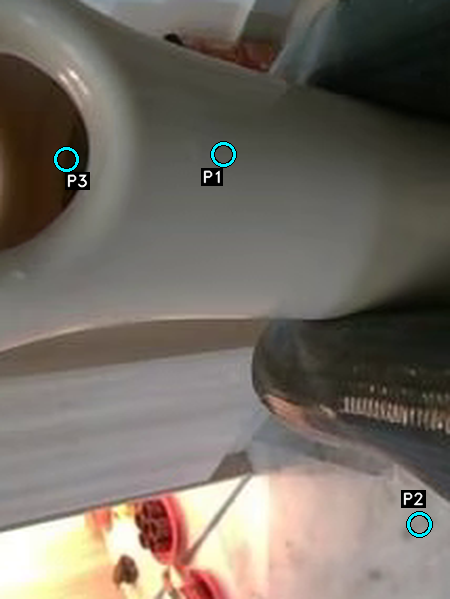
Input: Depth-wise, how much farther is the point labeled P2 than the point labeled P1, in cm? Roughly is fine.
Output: Seen from the camera, the point labeled P2 lies further off than the point labeled P1 by about 107 centimeters.
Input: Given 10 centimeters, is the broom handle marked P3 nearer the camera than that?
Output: yes
